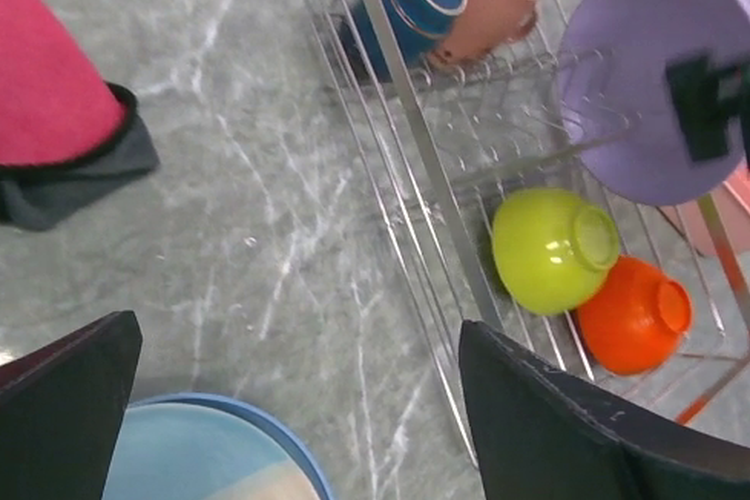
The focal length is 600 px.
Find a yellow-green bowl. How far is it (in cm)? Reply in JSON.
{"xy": [554, 243], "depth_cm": 46.4}
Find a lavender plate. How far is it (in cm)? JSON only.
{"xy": [655, 13], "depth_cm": 48.6}
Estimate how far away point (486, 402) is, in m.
0.125
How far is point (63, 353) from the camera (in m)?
0.113
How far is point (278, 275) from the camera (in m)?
0.420
